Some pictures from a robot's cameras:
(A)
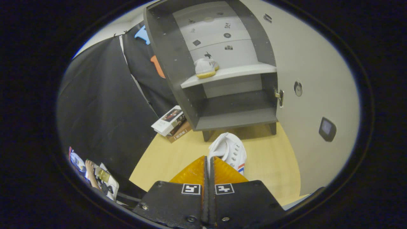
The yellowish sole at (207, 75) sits 11.7 inches from the camera.
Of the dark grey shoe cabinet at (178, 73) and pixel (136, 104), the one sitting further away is pixel (136, 104).
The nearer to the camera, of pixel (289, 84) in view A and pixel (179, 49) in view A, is pixel (289, 84) in view A.
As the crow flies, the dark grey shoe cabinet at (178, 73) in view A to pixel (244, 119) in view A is 12.6 inches.
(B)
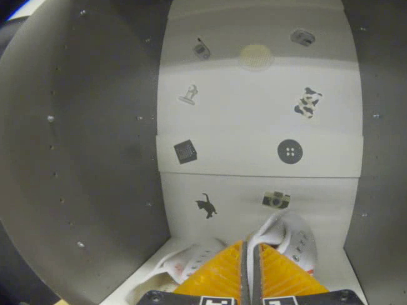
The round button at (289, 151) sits 11.3 inches from the camera.
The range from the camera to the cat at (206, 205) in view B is 13.6 inches.
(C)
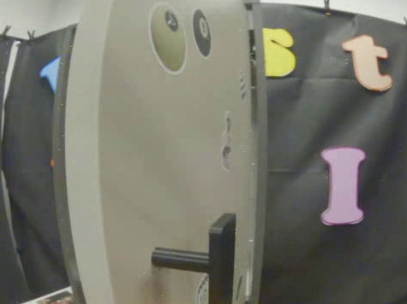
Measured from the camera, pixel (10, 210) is 40.3 inches away.
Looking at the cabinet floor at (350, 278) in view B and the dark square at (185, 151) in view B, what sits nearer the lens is the cabinet floor.
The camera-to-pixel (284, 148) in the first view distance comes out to 12.4 inches.
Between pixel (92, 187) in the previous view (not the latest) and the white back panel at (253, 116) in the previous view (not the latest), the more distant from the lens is the white back panel at (253, 116) in the previous view (not the latest).
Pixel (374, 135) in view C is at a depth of 36.0 inches.
